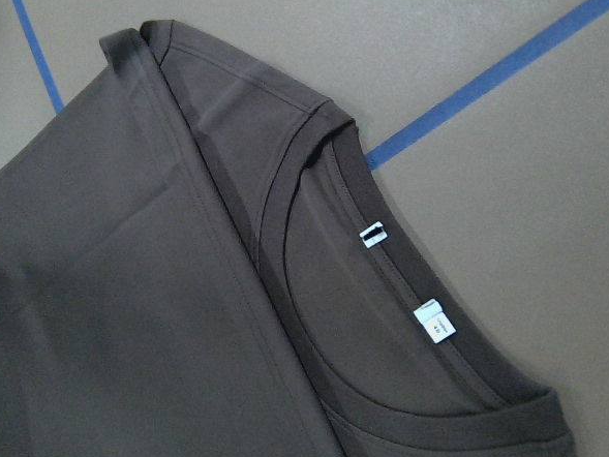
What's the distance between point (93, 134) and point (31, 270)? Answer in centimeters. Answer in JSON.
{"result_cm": 11.9}
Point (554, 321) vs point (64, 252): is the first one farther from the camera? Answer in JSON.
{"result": false}
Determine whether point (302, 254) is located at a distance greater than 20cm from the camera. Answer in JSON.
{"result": true}
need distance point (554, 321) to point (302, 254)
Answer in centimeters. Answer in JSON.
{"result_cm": 13.2}
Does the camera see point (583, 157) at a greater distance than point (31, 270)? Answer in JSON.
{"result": false}
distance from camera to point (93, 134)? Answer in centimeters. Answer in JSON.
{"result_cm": 35.6}
